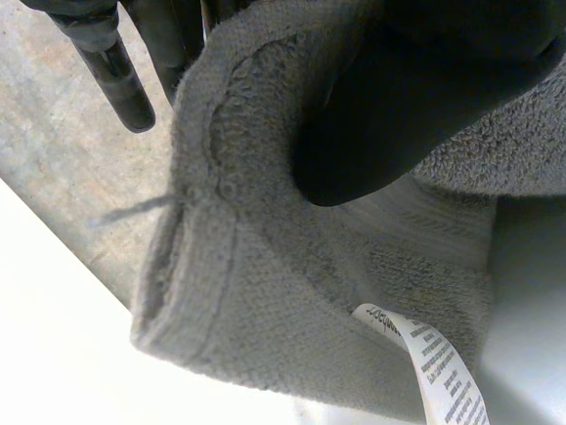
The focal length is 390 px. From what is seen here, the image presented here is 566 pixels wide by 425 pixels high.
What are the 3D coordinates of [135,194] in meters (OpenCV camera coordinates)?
(-0.240, -0.029, 0.625)

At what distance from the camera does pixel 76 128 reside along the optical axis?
1.951 feet

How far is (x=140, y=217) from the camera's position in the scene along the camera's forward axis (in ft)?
2.083

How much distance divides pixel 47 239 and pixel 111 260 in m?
0.099

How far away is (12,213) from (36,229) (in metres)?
0.039

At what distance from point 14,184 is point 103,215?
0.451 feet

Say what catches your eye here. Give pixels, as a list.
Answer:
- white label [443, 375]
- towel [268, 298]

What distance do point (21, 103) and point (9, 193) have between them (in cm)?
13.8

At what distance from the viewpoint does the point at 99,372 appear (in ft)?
1.876

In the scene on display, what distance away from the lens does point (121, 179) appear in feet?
2.025

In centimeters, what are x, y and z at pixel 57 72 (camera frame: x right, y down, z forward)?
(-34.0, -21.1, 57.7)

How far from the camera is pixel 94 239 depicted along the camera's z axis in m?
0.628

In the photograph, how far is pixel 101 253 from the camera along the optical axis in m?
0.633

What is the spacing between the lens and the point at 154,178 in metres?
0.625

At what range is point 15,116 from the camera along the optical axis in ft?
1.901
